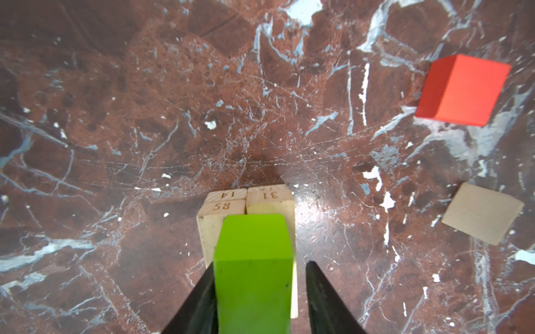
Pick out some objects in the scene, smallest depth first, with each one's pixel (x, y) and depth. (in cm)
- wooden block: [210, 218]; 9.5 cm
- wooden block: [279, 199]; 9.7 cm
- red block: [459, 89]; 9.8 cm
- wooden block: [239, 194]; 11.4 cm

